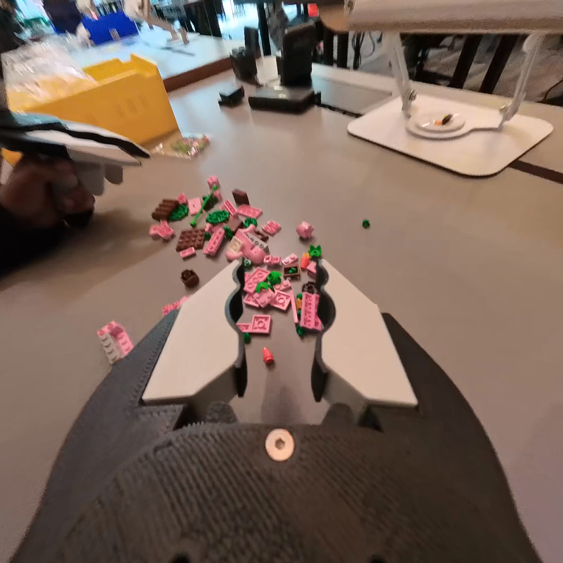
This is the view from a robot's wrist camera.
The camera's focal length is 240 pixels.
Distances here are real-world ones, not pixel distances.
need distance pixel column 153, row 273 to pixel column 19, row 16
Approx. 519 centimetres.
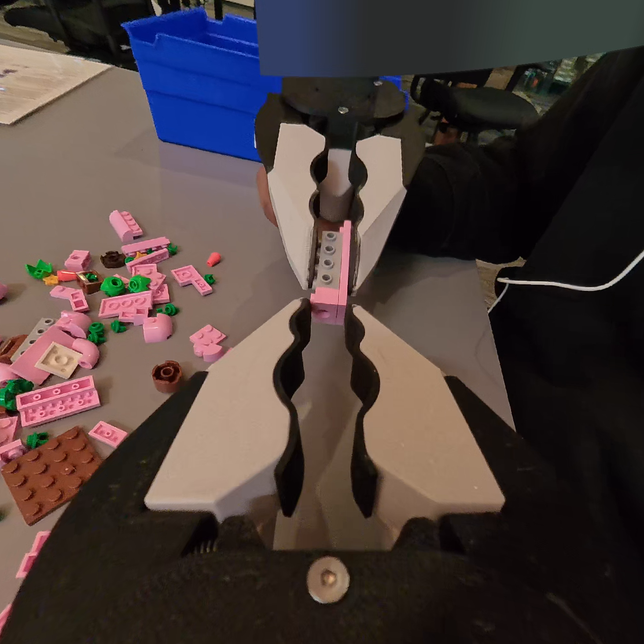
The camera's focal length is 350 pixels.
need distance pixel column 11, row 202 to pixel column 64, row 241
Approx. 7 centimetres.
